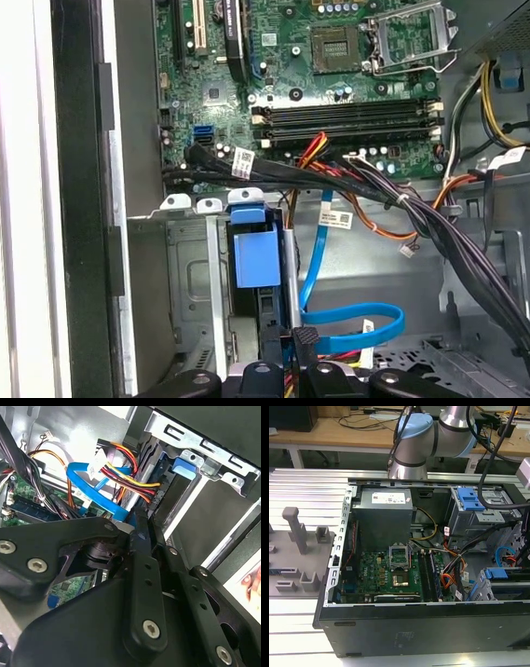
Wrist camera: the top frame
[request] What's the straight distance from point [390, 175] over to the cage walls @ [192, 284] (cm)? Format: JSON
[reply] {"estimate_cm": 19.8}
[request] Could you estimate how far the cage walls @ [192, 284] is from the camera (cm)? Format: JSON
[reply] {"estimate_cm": 32.9}
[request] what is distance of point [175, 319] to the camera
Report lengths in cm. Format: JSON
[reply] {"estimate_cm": 32.5}
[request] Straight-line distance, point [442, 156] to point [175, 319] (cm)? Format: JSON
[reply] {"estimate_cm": 27.1}
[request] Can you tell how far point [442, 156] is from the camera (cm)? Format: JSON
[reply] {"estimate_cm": 31.5}
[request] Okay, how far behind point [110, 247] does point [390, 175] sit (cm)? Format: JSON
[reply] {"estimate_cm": 15.3}
